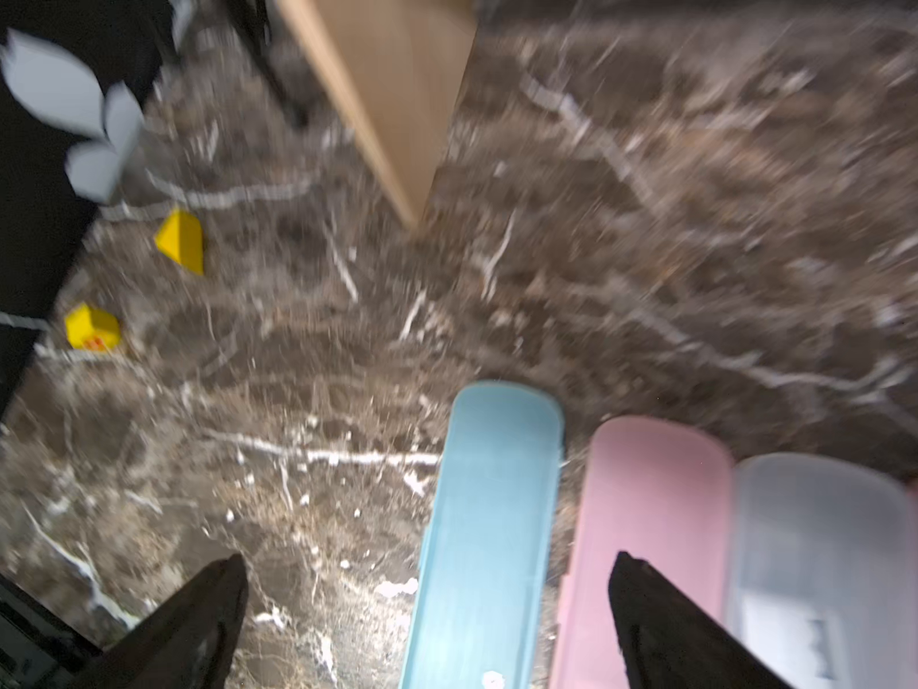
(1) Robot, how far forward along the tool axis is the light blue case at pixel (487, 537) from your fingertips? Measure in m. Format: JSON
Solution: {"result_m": 0.116}
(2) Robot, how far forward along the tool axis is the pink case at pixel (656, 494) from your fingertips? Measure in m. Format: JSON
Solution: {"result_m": 0.112}
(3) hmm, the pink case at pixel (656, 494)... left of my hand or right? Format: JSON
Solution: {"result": "right"}
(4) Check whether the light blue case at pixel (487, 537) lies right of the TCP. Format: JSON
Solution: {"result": true}
